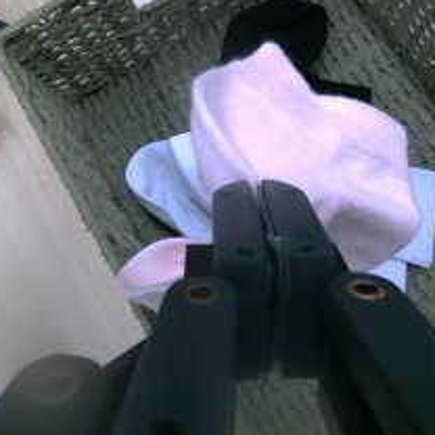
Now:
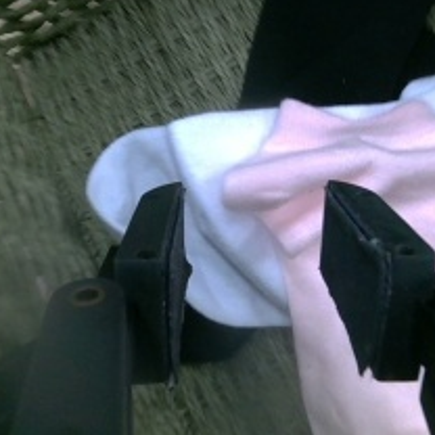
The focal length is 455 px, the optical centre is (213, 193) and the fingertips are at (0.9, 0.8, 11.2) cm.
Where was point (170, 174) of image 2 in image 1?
[170, 167]
